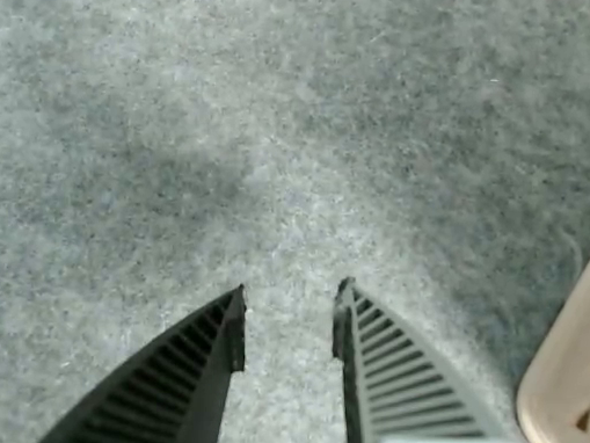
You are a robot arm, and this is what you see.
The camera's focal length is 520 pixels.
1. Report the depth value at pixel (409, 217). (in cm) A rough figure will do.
Close to 18 cm.
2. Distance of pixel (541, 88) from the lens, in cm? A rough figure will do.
18 cm from the camera.
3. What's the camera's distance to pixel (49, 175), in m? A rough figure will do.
The depth is 0.18 m.
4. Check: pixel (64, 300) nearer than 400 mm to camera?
Yep
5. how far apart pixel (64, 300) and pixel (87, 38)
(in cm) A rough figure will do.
Roughly 9 cm.
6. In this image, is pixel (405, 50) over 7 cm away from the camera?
Yep
